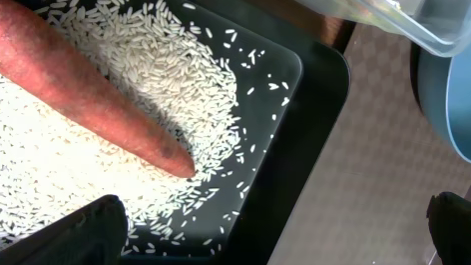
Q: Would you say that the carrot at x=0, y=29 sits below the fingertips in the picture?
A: no
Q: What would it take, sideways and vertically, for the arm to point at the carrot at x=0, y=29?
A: 10.6 centimetres left; 4.1 centimetres up
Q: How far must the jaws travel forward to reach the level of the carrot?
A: 5.3 centimetres
